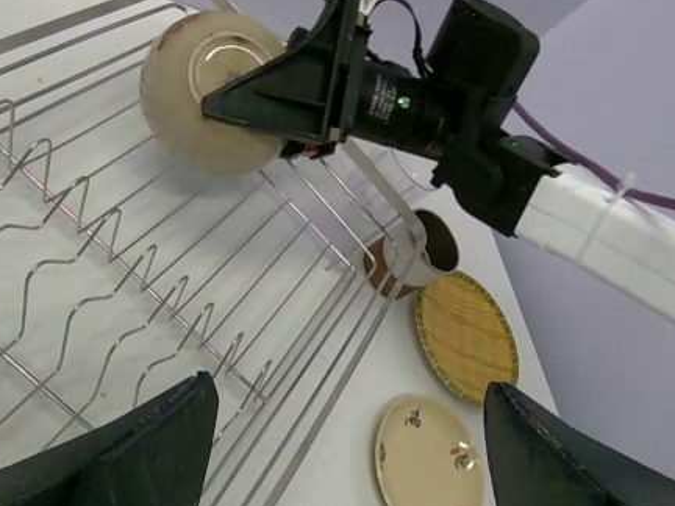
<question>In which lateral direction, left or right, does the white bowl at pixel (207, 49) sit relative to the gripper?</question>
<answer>left</answer>
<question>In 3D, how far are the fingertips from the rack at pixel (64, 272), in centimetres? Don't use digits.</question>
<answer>thirty-seven centimetres</answer>
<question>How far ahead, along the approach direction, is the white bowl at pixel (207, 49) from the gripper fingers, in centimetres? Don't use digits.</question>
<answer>thirty-one centimetres</answer>
